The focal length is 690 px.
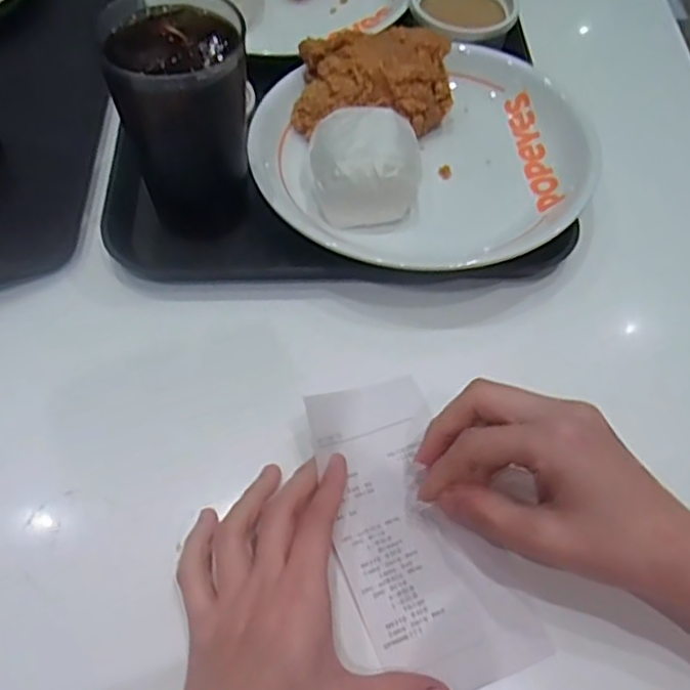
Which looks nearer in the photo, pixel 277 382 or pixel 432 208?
pixel 277 382

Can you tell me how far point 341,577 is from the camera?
336 millimetres

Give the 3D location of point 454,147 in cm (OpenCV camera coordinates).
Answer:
(7.5, -13.5, 47.2)

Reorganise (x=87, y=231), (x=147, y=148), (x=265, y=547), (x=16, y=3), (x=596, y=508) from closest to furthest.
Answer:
1. (x=596, y=508)
2. (x=265, y=547)
3. (x=147, y=148)
4. (x=87, y=231)
5. (x=16, y=3)

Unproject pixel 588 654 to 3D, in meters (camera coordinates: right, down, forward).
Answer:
(0.115, 0.146, 0.323)

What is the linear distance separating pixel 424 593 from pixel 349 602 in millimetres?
36

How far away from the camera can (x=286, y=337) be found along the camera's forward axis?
1.326 feet

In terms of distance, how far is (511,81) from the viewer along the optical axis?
0.488 meters

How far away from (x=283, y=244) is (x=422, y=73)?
0.149m

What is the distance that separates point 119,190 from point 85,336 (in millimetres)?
103

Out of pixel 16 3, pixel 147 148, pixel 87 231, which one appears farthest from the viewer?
pixel 16 3

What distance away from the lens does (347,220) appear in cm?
42.4

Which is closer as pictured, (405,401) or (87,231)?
(405,401)

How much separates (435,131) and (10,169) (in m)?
0.292

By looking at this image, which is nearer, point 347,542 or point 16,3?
point 347,542

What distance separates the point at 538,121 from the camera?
47.4 cm

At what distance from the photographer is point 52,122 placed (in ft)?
1.617

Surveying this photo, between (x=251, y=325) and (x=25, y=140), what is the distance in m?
0.226

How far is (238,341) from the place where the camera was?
0.404 m

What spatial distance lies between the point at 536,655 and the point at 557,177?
285 millimetres

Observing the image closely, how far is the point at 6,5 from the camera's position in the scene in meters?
0.554

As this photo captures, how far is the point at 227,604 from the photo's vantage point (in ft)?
1.000

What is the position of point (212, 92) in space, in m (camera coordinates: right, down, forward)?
(-0.069, -0.131, 0.356)
